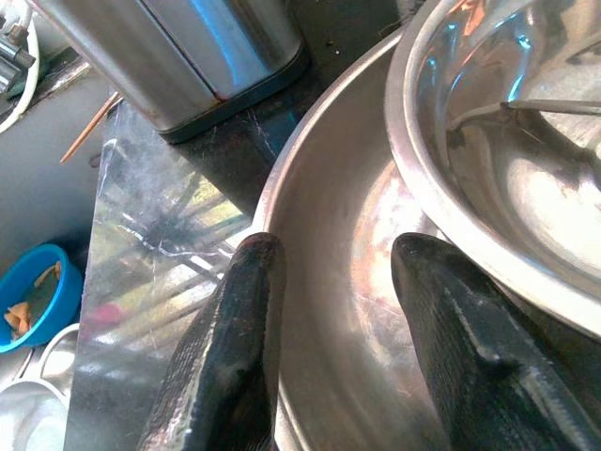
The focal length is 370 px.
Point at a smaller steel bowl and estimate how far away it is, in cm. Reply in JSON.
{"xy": [32, 406], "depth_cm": 45.2}
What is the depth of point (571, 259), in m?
0.103
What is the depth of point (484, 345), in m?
0.059
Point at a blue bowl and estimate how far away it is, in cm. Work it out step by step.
Position in the image: (17, 281)
Edge pixels: (41, 245), (41, 343)
Size in the image = 343 − 245 = 98 px
Actual size ≈ 14.7 cm
Distance = focal length × actual size ÷ size in the image = 370 × 14.7 ÷ 98 = 55.5 cm
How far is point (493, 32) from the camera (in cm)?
11.0
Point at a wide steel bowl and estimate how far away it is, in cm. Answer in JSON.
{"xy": [505, 178], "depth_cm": 12.0}
